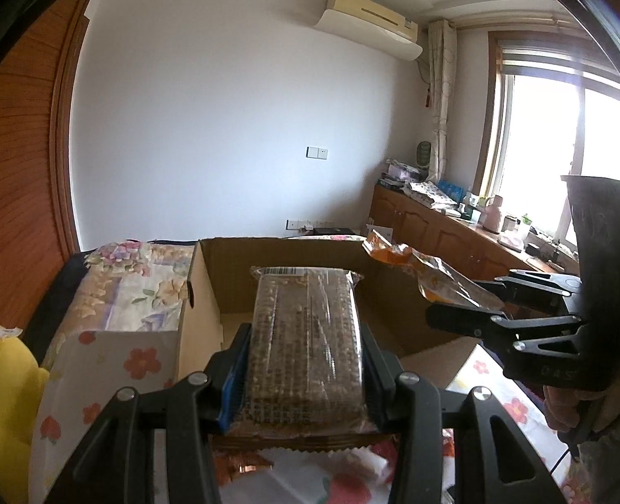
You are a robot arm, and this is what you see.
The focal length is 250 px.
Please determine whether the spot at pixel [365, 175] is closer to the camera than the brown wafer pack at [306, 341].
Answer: no
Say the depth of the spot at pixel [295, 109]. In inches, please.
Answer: 64.0in
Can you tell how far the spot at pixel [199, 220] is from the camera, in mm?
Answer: 1755mm
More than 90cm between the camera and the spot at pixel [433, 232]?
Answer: yes
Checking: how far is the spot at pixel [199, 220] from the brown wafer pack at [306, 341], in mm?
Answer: 1872mm
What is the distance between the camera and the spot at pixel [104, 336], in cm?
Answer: 25.9cm
